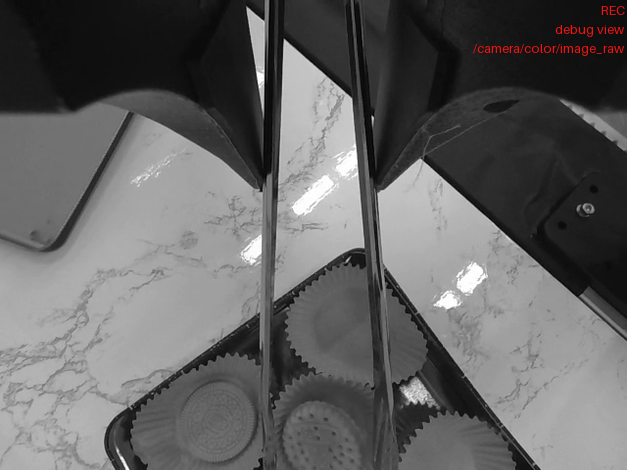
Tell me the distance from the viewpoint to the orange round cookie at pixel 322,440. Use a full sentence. Relative to the camera, the orange round cookie at pixel 322,440 sits at a depth of 201 millimetres.
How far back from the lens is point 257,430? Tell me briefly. In camera coordinates, point 257,430 has a depth of 225 millimetres.
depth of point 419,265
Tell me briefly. In camera coordinates, point 419,265 has a depth of 270 millimetres.
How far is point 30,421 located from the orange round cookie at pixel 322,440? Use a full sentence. Measured point to point, point 30,421 and the orange round cookie at pixel 322,440 are 183 millimetres apart.
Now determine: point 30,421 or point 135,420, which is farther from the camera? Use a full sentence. In terms of distance to the camera, between point 30,421 and point 135,420 the larger belongs to point 30,421.
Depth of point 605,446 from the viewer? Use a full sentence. Relative to the camera, point 605,446 sits at a depth of 241 millimetres.
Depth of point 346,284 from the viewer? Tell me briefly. The camera sees point 346,284 at a depth of 229 millimetres.
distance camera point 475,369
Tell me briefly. The depth of point 475,369 is 251 millimetres.
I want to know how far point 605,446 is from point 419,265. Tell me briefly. The distance from point 605,446 to point 419,265 is 160 millimetres.
